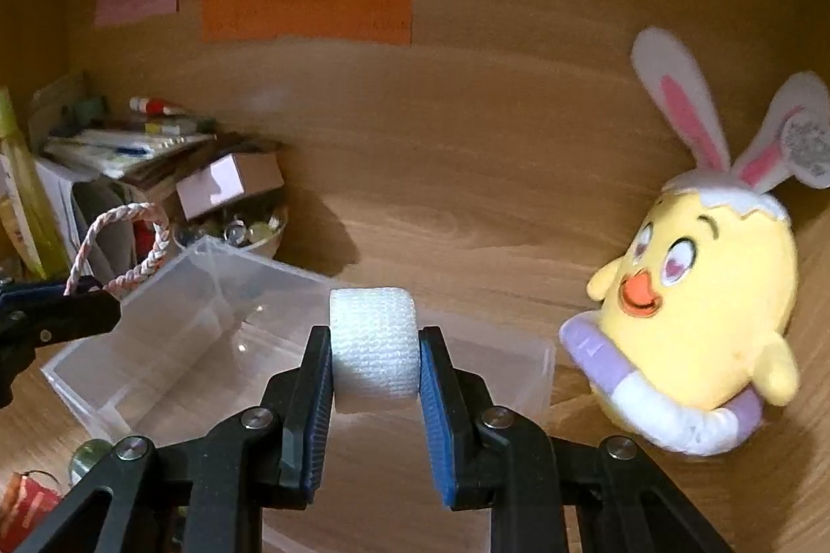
[INFO] true width of the white gauze tape roll: 2.4cm
[INFO] approx. length of the white gauze tape roll: 3.6cm
[INFO] depth at the white gauze tape roll: 11.2cm
